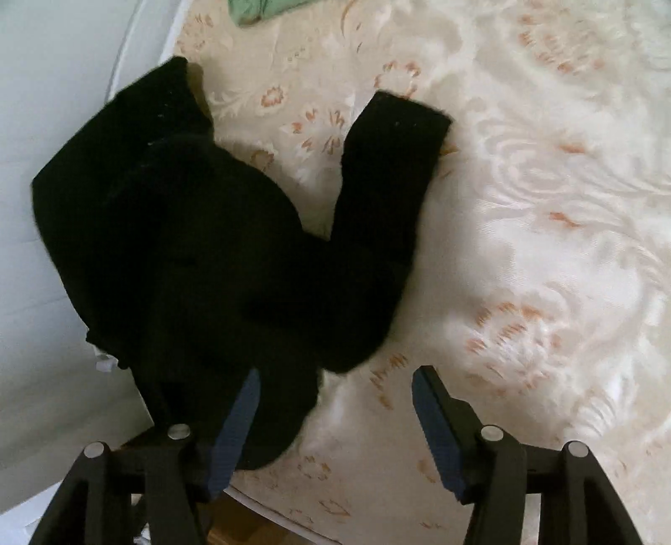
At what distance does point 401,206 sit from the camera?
167 millimetres

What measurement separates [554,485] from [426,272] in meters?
0.14

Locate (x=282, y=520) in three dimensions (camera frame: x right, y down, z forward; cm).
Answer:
(-6.1, 23.4, 24.7)

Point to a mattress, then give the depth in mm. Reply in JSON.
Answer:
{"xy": [524, 234], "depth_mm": 149}

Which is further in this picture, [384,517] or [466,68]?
[384,517]

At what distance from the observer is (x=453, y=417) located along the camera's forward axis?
69mm

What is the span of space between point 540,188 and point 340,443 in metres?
0.21

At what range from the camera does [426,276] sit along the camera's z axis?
17.5 cm

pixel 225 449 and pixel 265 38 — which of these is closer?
pixel 225 449

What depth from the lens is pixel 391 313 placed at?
0.18 metres

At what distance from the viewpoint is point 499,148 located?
0.473ft

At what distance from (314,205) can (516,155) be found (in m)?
0.13

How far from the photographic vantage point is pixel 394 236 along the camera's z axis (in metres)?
0.17

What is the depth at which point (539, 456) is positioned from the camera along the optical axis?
55 millimetres

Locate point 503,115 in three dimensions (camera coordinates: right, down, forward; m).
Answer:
(0.091, -0.098, 0.138)

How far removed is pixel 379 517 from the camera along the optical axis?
0.672ft

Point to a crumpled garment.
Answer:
(180, 251)

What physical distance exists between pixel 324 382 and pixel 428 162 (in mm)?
157
